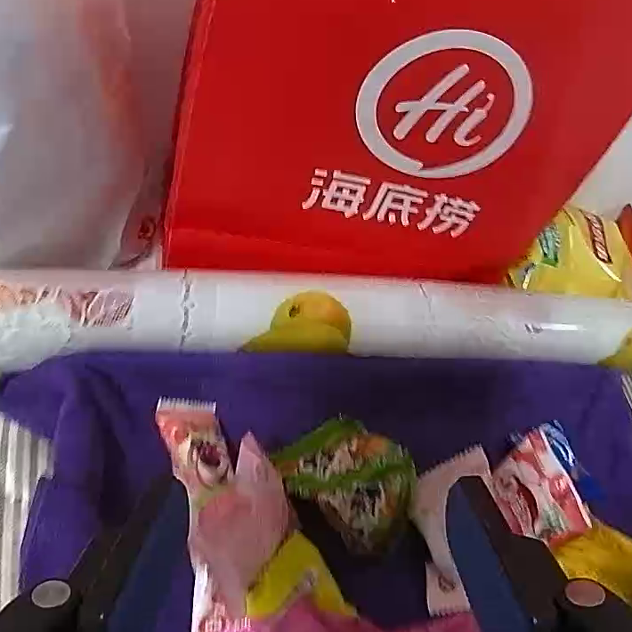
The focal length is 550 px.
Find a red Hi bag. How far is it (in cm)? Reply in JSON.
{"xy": [423, 39], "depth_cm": 19.6}
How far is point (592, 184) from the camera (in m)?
0.453
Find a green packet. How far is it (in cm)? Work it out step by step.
Pixel: (349, 469)
Edge pixels: (322, 510), (386, 437)
Apparent span = sqrt((386 - 322)**2 + (510 - 437)**2) = 97 px
Actual span ~ 4.3 cm
Distance from the camera = focal length * actual span / apparent span = 550 * 4.3 / 97 = 24.4 cm
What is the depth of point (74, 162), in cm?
21.7
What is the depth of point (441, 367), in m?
0.303
